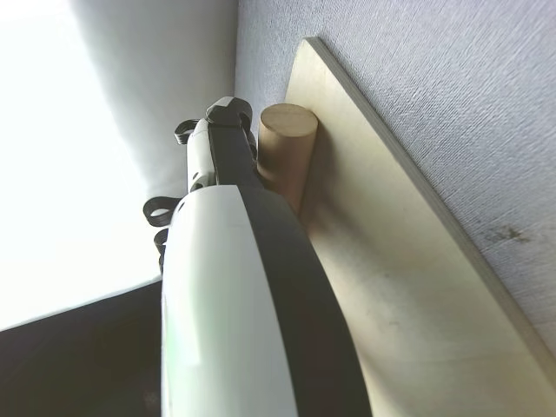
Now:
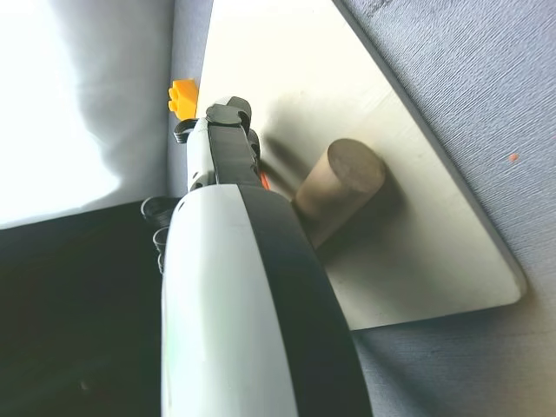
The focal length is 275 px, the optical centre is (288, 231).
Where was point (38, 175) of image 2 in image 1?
[116, 262]
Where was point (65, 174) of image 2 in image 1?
[139, 257]
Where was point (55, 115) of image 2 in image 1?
[128, 216]
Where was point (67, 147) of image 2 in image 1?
[140, 237]
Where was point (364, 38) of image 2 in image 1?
[482, 264]
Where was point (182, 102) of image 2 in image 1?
hidden
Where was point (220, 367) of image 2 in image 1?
on the gripper
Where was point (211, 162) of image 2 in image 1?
on the gripper
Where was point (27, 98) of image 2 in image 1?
[104, 208]
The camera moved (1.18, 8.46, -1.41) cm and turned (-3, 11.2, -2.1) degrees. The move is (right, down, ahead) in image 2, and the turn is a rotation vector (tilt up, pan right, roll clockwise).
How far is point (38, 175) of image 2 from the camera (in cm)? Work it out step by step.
Match in image 1: (116, 262)
Lens distortion: too large to triangulate
Depth by eye ≈ 33.2 cm
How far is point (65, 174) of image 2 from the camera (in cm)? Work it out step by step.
Match in image 1: (139, 257)
Lens distortion: too large to triangulate
Depth by eye ≈ 35.0 cm
